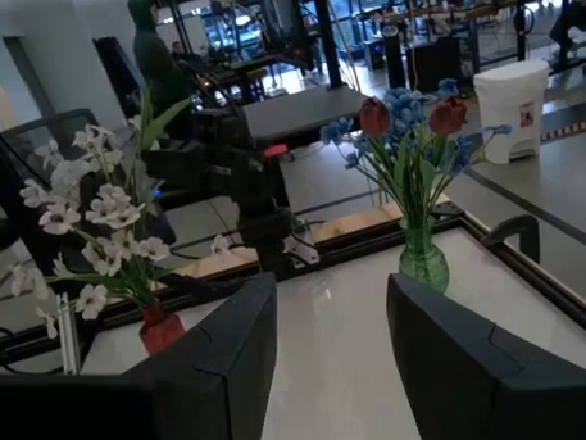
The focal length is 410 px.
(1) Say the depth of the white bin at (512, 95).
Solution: 109.6 inches from the camera.
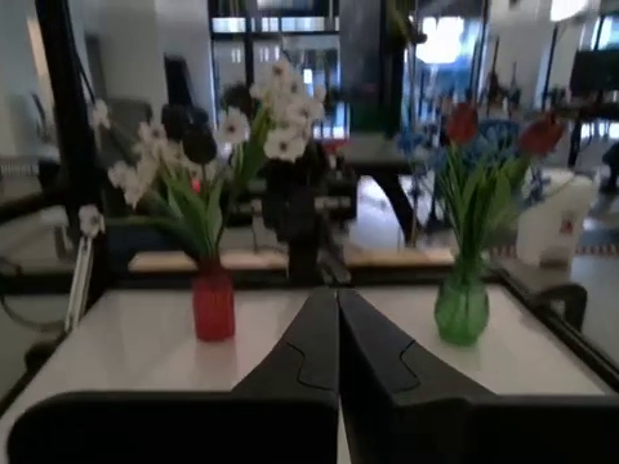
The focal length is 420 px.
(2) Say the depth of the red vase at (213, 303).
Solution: 22.9 inches from the camera.
